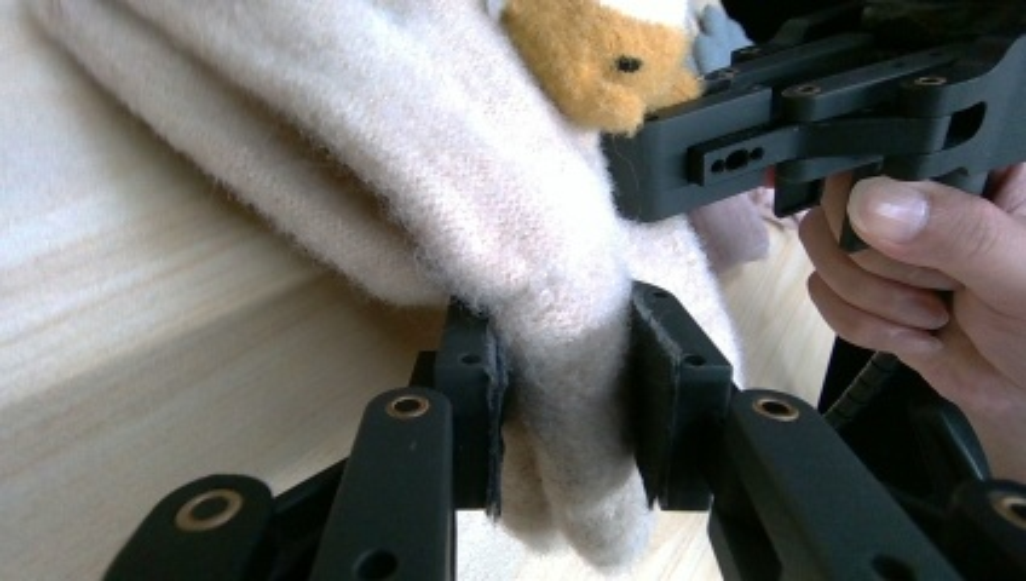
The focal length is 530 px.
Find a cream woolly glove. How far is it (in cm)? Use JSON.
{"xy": [361, 110], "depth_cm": 7.6}
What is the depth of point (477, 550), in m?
0.123
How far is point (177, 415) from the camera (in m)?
0.095
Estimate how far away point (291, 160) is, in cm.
8.4
